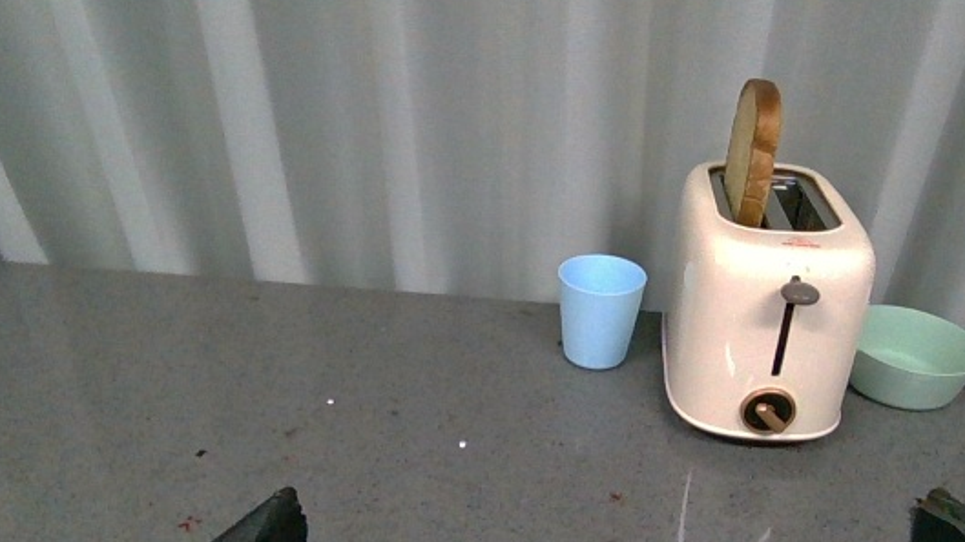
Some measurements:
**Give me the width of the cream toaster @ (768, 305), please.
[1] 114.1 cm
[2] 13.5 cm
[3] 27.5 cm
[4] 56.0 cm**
[2] 13.5 cm

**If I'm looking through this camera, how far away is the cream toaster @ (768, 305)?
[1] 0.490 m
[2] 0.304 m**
[1] 0.490 m

